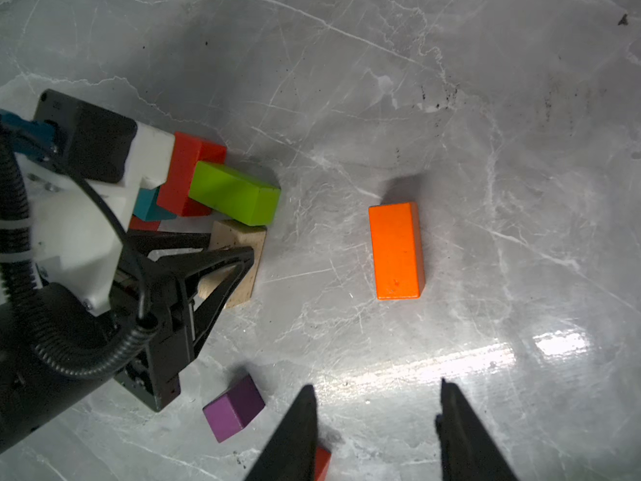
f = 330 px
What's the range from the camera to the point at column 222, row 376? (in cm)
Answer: 31.9 centimetres
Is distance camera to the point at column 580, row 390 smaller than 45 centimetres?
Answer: yes
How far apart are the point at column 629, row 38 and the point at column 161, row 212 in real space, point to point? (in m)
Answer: 0.366 metres
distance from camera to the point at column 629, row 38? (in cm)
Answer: 17.1 centimetres
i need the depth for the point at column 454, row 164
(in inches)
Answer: 8.7 inches
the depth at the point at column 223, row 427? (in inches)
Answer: 11.2 inches
